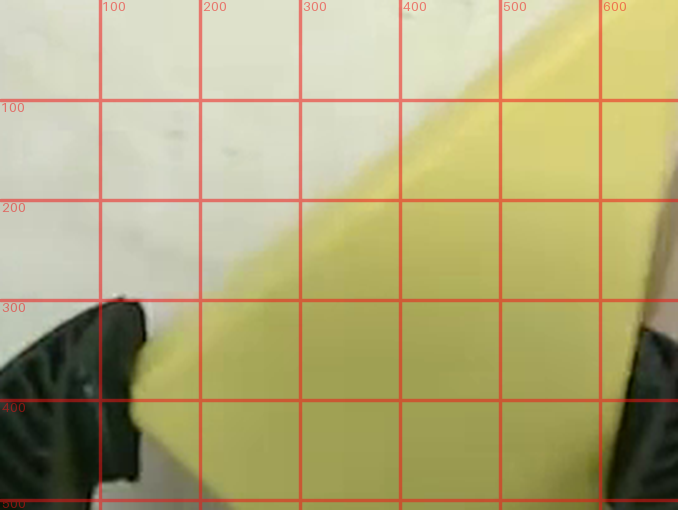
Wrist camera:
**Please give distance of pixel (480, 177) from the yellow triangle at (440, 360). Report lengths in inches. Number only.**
0.7

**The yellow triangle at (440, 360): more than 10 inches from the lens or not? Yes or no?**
no

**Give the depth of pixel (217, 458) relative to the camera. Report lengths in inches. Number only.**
4.6

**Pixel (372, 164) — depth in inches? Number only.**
5.1

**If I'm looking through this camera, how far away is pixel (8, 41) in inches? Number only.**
5.1

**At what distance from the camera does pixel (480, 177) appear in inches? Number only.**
4.3

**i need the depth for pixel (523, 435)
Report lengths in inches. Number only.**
4.7

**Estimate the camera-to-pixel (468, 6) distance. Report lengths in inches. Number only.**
4.9

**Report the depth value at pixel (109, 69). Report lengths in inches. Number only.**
5.1

